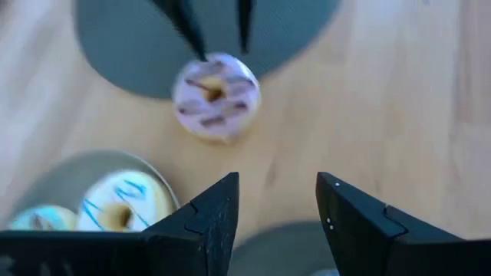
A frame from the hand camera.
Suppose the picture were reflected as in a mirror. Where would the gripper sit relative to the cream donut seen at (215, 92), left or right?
Left
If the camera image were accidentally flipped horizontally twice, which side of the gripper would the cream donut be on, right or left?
Left
